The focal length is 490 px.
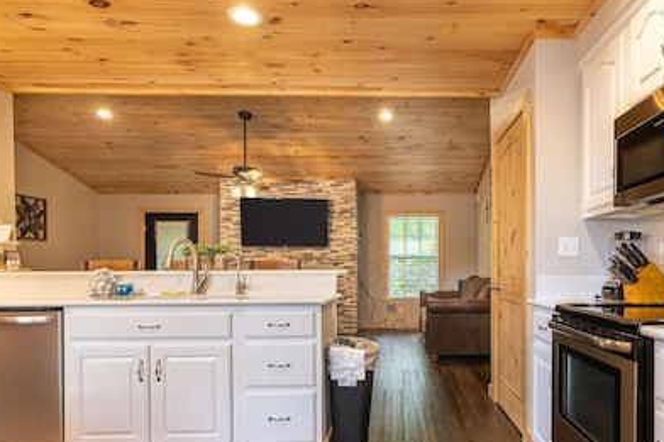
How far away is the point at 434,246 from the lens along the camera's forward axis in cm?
815

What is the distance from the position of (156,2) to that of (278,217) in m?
5.14

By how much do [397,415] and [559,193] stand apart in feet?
6.08

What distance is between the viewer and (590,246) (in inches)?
100

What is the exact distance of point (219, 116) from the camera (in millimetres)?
6212

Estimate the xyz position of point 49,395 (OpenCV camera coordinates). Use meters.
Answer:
(-1.45, 0.93, 2.75)

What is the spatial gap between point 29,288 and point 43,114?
3.74 m

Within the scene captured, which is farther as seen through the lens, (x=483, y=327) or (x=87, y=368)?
(x=483, y=327)

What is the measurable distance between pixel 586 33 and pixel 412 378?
3.10 metres

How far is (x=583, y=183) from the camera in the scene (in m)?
2.50

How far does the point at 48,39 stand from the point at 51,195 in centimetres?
514

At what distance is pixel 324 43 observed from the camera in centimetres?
308

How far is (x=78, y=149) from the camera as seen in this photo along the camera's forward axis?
736 centimetres

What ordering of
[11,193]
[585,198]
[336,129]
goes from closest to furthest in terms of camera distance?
[585,198] < [11,193] < [336,129]

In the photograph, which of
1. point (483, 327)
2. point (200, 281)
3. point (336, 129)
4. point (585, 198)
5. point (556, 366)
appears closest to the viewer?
point (556, 366)

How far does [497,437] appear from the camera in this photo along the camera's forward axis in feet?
8.92

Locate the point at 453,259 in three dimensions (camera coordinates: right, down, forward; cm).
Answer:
(210, 67, 805)

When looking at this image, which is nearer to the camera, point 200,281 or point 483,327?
point 200,281

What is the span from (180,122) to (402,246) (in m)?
3.83

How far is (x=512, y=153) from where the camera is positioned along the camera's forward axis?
321 cm

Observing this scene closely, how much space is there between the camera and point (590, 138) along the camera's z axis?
2419 millimetres

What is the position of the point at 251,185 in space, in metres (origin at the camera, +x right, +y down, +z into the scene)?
(-0.86, -0.37, 5.82)

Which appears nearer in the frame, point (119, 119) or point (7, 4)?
point (7, 4)
